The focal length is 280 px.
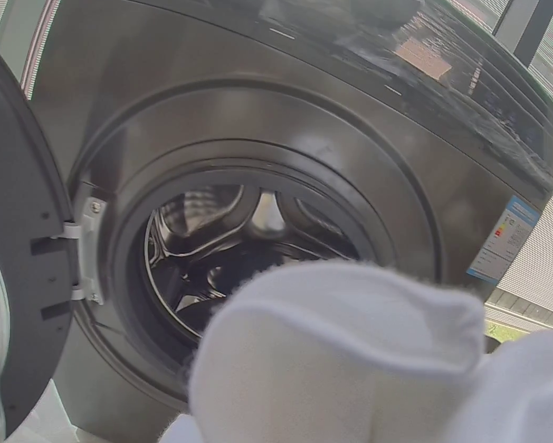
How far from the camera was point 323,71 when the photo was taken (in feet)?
0.708

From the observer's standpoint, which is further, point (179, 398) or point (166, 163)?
point (179, 398)

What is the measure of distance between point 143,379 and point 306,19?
1.524 feet

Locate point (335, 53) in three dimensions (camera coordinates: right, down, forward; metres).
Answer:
(0.041, -0.141, 0.210)

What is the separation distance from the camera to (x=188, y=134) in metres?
0.246

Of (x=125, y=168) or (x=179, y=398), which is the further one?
(x=179, y=398)

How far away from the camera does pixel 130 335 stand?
0.341 meters

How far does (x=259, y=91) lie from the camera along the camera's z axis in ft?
0.753

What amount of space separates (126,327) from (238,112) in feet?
0.951

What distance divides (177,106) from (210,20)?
7.6 cm

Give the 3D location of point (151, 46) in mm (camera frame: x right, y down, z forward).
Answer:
(-114, -146, 218)

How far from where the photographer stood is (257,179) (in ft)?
0.856

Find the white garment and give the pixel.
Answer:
(407, 432)

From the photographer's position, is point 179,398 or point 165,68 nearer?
point 165,68

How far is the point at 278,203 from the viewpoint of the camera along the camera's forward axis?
274 mm

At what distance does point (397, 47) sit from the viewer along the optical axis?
0.208 metres

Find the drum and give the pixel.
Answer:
(229, 247)

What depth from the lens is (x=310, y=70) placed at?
0.712ft

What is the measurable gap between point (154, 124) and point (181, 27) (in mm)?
84
